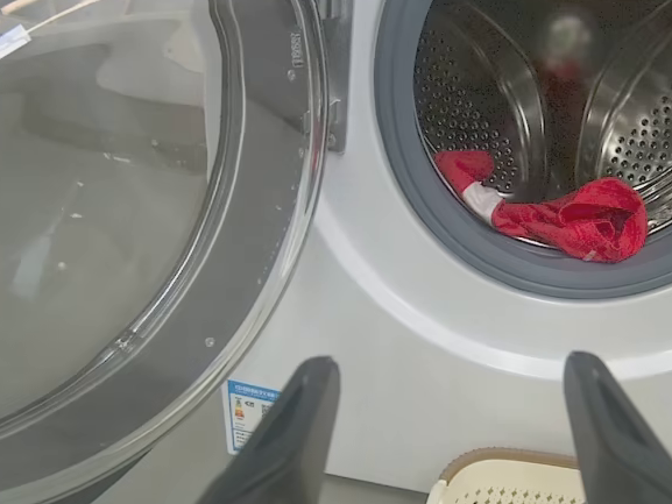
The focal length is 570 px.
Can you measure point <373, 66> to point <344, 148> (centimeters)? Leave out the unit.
6.8
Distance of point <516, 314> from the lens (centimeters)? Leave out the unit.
49.7
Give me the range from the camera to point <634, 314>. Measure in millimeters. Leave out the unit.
456
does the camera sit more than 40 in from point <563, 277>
No.
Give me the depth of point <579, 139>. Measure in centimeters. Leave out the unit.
70.1
